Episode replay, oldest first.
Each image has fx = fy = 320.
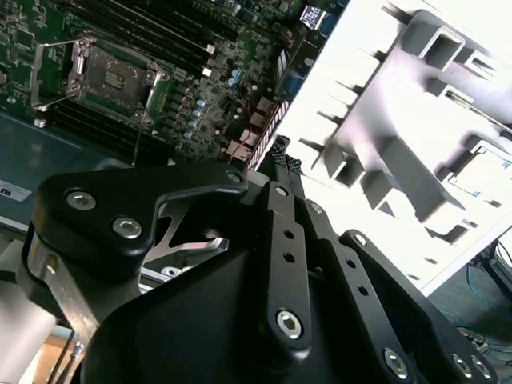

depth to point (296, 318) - 66 mm
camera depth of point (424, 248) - 468 mm
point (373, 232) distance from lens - 456 mm
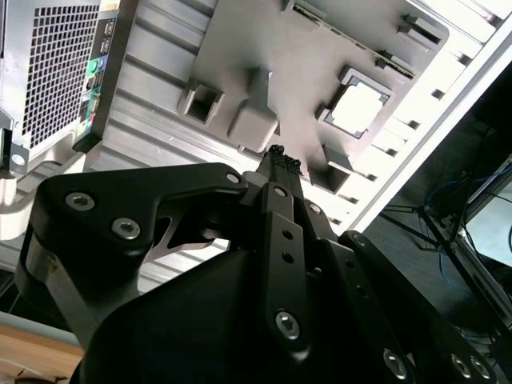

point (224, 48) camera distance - 325 mm
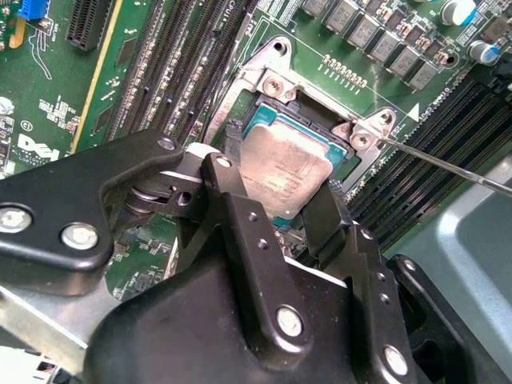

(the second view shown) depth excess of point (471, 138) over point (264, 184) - 1106 mm
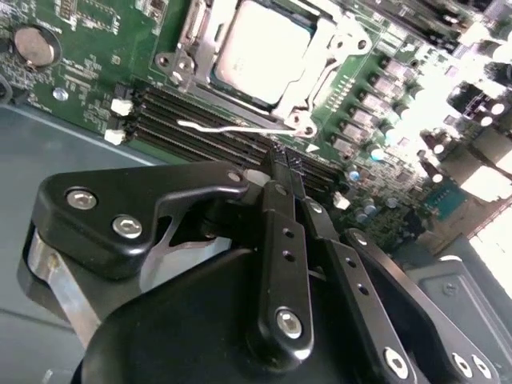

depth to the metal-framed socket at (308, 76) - 174 mm
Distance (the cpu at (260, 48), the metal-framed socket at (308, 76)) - 30 mm
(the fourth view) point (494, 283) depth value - 171 mm
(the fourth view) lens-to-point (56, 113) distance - 199 mm
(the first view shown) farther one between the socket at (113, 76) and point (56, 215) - the socket at (113, 76)
